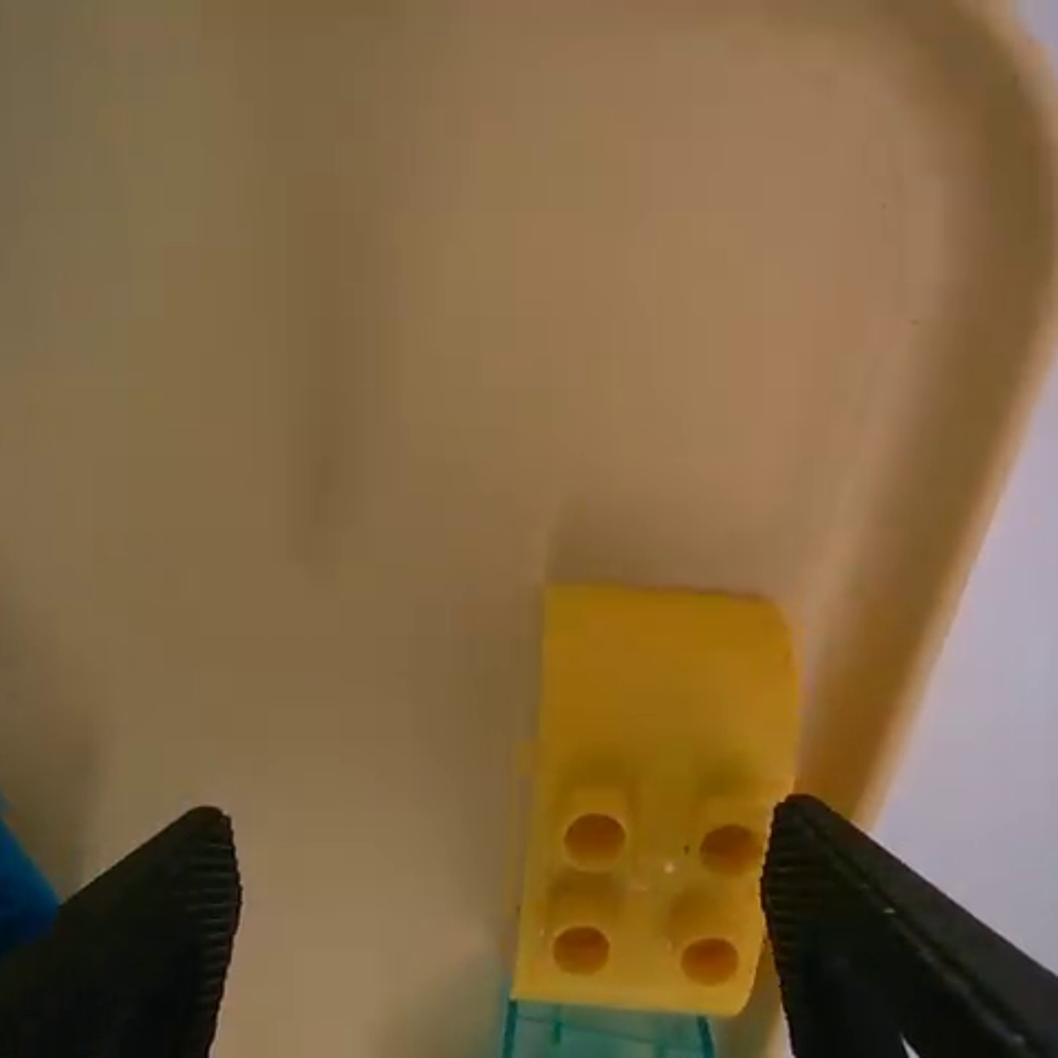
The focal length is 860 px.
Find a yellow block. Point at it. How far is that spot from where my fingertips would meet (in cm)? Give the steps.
Where the fingertips would meet: pixel (503, 849), depth ≈ 9.5 cm
Yellow block: pixel (668, 710), depth ≈ 10.6 cm
Forward = object depth - fingertip depth = 10.6 - 9.5 = 1.1 cm
Right of the fingertips ≈ 2.0 cm
Down from the fingertips ≈ -1.3 cm
Total distance = √(forward² + right² + down²) = √(1.1² + 2.0² + (-1.3)²) = 2.6 cm
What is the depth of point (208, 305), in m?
0.112
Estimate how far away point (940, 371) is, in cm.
11.0
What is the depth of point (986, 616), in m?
0.121
